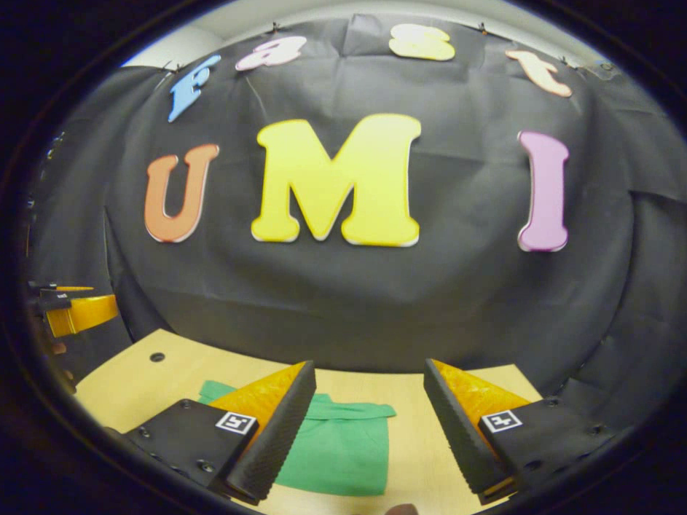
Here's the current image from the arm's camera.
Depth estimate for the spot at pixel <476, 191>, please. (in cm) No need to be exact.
39 cm
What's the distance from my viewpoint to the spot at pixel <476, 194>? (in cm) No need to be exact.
39 cm
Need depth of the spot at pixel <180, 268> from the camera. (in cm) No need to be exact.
52 cm
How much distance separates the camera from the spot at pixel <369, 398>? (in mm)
419 mm
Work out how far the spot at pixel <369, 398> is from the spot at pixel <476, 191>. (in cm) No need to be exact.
54 cm
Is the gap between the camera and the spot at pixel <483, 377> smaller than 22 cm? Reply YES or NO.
NO
